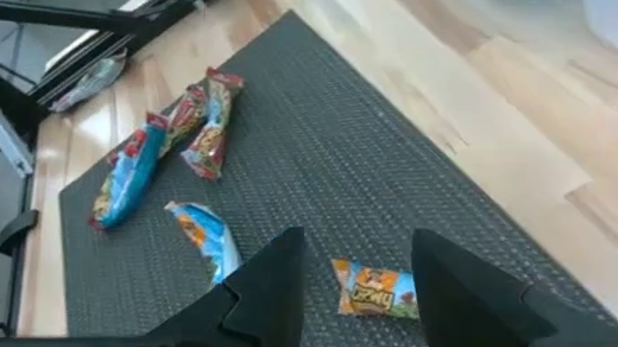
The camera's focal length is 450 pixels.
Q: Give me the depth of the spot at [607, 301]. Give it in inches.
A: Roughly 9.5 inches.
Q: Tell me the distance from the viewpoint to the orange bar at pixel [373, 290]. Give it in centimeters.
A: Roughly 27.7 centimeters.
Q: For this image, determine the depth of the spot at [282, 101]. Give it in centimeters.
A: Roughly 45.5 centimeters.
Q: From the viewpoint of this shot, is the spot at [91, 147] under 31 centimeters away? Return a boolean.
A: False
